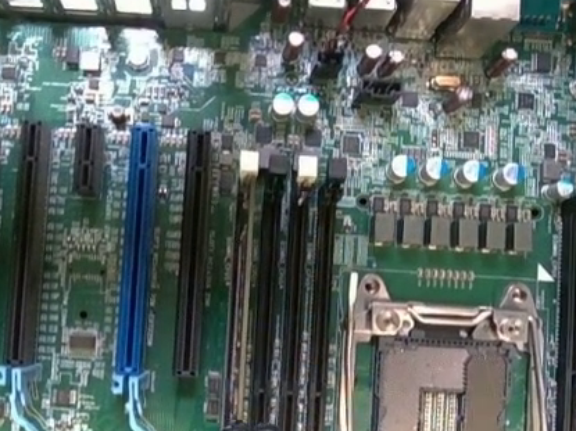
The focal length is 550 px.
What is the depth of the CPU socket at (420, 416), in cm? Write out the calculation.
True span ≈ 4.8 cm
Edge pixels: (376, 414), (502, 420)
Apparent span = √((502 − 376)² + (420 − 414)²) = 126 px
Distance from the camera = focal length × true span / apparent span = 550 × 4.8 / 126 = 21.0 cm
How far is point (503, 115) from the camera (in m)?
0.21
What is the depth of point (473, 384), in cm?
20.2
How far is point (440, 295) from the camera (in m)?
0.20
